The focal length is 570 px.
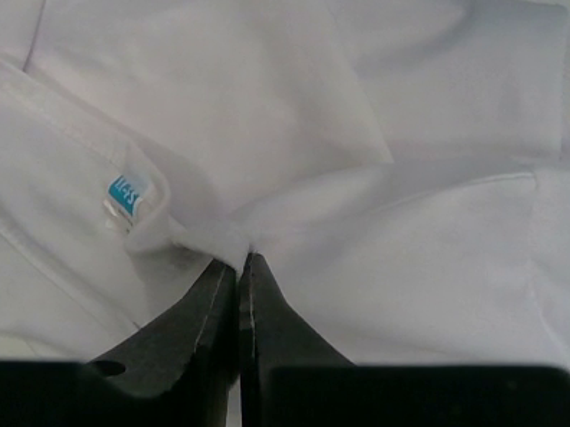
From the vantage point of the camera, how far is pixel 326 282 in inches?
8.31

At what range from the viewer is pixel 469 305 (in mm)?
220

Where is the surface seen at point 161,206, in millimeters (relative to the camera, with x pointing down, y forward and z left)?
(-3, 205, 45)

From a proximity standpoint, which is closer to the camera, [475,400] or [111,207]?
[475,400]

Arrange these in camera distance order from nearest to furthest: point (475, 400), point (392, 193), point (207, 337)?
point (475, 400) < point (207, 337) < point (392, 193)

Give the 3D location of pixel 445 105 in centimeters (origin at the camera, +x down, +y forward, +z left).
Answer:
(-4.3, 22.8, -6.4)

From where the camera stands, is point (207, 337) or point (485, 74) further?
point (485, 74)

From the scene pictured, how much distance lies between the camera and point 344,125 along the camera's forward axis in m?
0.224

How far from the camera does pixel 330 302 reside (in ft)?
0.698

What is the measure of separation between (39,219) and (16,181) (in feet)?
0.057

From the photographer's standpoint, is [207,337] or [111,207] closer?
[207,337]

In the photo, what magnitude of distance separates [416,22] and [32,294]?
0.201 metres

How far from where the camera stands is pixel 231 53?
0.744 ft

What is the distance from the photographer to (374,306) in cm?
21.5

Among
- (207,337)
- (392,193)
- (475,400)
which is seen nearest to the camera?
(475,400)

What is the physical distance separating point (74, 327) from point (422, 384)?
0.781ft

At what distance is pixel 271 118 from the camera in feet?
0.752

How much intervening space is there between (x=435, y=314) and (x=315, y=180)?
6.9cm

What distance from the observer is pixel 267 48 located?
0.224m

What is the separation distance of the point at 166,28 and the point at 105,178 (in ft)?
0.217

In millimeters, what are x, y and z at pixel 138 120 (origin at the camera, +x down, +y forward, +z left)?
(-39, 231, 61)

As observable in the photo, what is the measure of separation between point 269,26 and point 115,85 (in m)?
0.068

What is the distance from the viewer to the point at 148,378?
72 mm
